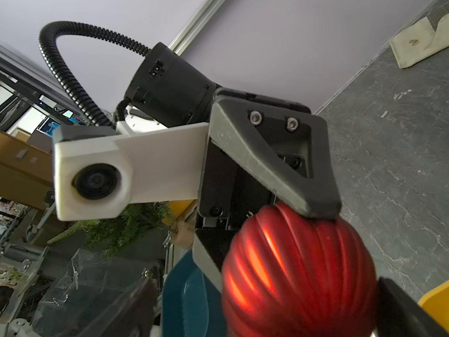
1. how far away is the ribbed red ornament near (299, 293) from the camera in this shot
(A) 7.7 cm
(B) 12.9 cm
A
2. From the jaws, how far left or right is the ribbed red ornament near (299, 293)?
1.1 cm to the right
